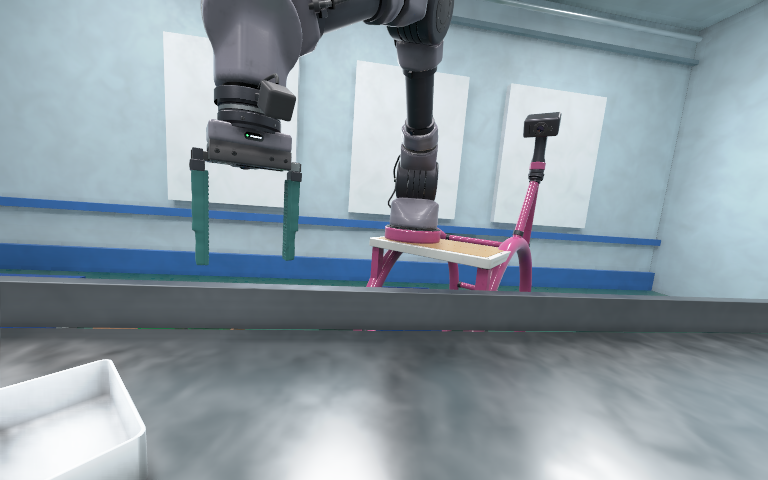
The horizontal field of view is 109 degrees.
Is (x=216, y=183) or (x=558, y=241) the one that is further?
(x=558, y=241)

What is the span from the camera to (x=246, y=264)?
365.0cm

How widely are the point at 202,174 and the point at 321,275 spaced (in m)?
3.632

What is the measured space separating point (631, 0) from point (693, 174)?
2.607 m

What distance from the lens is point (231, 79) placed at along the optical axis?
272 mm

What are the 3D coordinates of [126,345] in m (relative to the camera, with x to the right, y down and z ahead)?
(-0.407, 0.167, 0.438)

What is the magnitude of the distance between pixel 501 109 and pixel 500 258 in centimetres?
393.8

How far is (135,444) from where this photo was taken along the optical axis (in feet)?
0.738

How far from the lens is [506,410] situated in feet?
1.174

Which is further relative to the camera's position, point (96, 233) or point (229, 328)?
point (96, 233)

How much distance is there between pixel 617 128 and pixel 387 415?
556.2 centimetres

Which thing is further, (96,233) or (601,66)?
(601,66)

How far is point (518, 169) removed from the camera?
3.966m

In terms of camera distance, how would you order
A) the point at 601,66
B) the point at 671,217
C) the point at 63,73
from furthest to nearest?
the point at 671,217, the point at 601,66, the point at 63,73

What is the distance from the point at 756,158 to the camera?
3498 millimetres

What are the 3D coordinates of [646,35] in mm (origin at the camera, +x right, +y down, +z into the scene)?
(3831, -2985, 4045)

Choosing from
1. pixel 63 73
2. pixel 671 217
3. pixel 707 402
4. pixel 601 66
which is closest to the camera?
pixel 707 402

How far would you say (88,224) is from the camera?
134.37 inches

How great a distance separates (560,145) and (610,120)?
38.02 inches

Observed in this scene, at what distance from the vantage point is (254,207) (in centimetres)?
364.8

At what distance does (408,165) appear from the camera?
0.803m

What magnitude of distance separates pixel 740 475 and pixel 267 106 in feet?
1.951

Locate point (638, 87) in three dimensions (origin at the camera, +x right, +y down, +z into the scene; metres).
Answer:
(3.806, -2.280, 4.144)
